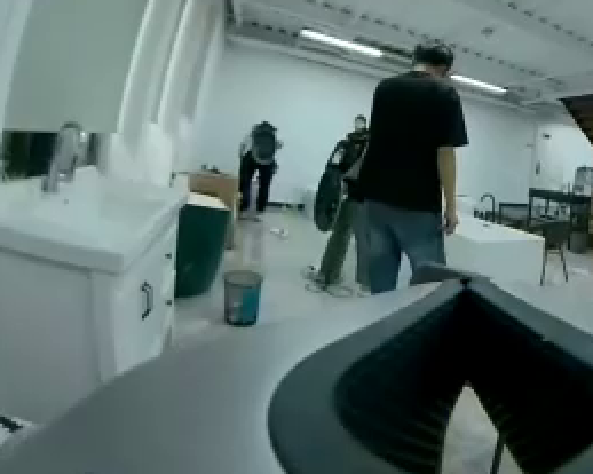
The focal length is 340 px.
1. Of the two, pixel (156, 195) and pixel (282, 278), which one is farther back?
pixel (282, 278)
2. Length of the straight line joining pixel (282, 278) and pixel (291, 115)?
2.8 m
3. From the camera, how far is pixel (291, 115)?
5.0 m
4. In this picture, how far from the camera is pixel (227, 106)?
4.9 m
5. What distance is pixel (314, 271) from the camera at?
3.1 m
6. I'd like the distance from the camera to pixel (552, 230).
2.9 m
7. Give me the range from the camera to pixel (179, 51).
3.2 m
